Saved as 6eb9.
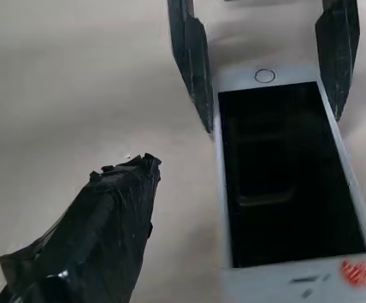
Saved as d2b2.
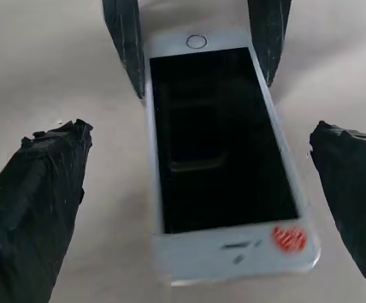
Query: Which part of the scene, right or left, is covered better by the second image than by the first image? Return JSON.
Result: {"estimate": "right"}
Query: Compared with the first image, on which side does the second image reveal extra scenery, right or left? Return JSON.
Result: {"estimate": "right"}
